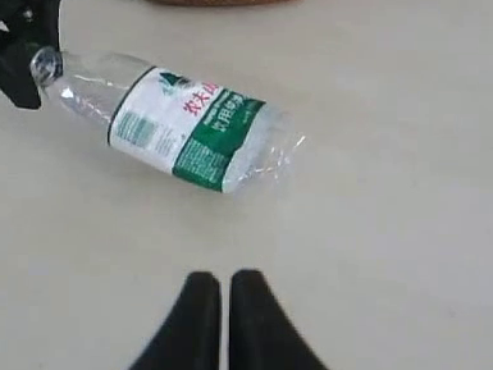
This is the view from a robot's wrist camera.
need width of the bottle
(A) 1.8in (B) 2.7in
B
